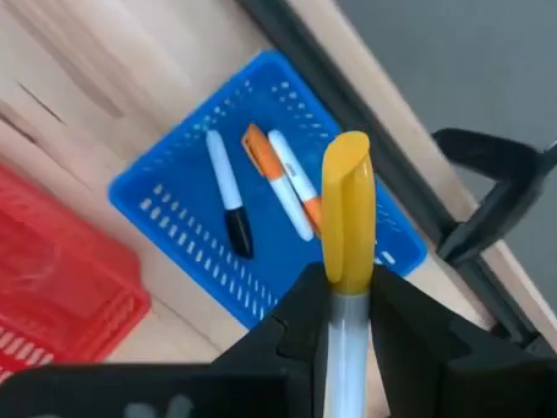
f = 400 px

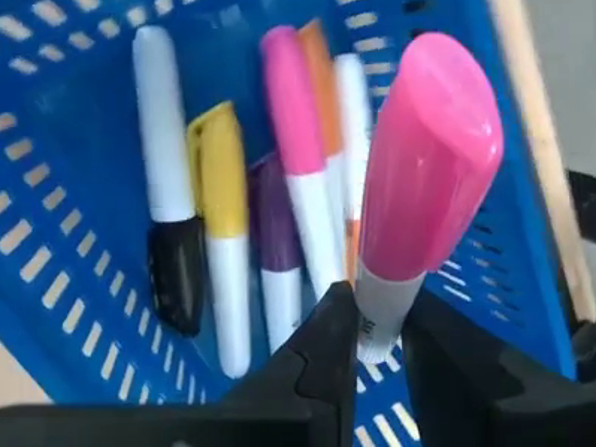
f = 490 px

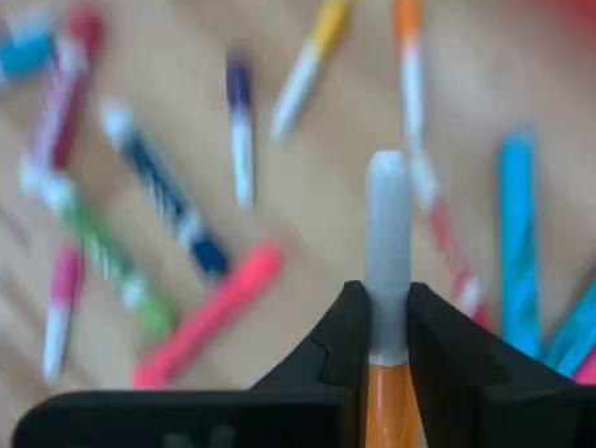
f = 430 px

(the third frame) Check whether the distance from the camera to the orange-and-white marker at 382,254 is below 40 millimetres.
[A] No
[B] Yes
[A]

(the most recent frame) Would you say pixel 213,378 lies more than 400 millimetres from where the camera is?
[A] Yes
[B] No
[B]

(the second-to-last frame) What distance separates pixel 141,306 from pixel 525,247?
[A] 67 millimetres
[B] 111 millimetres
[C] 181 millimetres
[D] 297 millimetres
[B]

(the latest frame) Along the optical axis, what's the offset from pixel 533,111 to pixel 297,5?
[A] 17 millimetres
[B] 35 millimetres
[B]

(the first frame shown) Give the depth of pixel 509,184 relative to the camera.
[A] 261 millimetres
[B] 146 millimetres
[A]

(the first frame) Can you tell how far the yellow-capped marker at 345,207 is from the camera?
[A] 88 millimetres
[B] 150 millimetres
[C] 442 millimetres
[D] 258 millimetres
[A]

